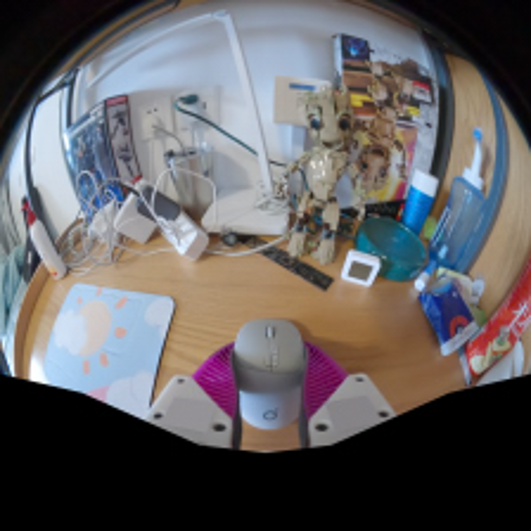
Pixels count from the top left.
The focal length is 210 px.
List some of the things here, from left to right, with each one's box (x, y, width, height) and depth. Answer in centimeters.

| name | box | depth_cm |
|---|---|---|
| white power adapter | [88, 201, 31, 46] | 31.6 |
| white desk lamp | [88, 9, 201, 226] | 31.9 |
| white power adapter | [114, 192, 42, 52] | 28.2 |
| black ruler | [242, 237, 92, 55] | 26.9 |
| wooden robot figure | [287, 85, 78, 181] | 19.2 |
| white square digital clock | [341, 249, 41, 38] | 23.7 |
| teal plastic bowl | [356, 218, 71, 64] | 25.5 |
| blue and white tube | [401, 171, 38, 64] | 23.9 |

